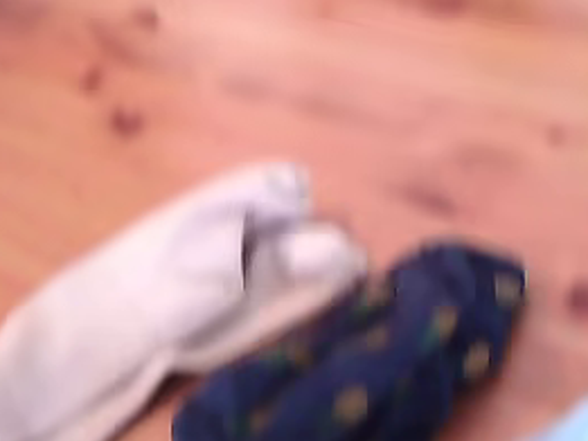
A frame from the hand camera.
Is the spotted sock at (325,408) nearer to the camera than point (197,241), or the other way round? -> The spotted sock at (325,408)
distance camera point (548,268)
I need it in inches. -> 19.7 in
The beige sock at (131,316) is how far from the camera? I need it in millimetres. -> 519 mm
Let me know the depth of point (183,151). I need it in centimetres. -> 66.2 cm
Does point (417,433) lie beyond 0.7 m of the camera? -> No
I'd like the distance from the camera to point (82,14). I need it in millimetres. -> 857 mm
